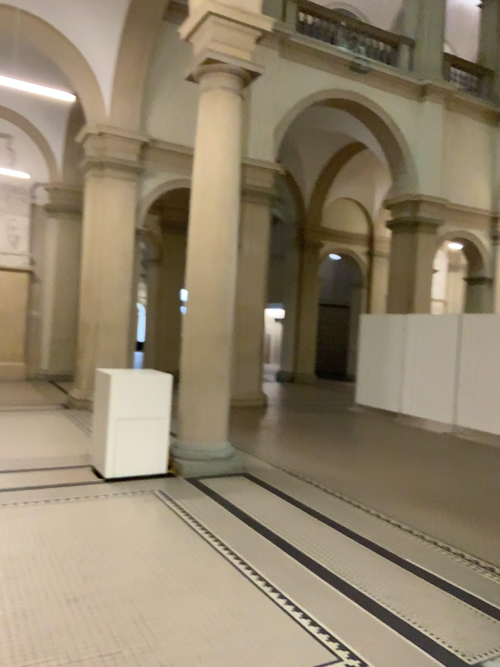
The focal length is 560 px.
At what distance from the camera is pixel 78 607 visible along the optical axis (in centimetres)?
288

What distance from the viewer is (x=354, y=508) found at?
15.3 ft

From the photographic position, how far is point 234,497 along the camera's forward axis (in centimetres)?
475

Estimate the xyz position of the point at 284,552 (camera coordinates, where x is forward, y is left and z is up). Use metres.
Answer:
(3.70, -0.22, -1.46)

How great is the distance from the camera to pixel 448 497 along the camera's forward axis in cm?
498

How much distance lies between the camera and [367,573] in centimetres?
345

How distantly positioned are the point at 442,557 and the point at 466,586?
0.41 meters

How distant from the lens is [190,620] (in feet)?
9.26

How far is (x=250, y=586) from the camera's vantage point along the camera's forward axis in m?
3.21

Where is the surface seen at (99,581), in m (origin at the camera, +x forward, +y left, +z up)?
(3.17, 0.86, -1.42)

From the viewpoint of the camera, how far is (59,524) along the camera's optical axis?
4.00m

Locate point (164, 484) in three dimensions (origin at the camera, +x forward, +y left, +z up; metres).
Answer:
(4.99, 0.78, -1.37)

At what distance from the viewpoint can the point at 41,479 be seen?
4.82 metres

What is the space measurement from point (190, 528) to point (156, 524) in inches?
10.4
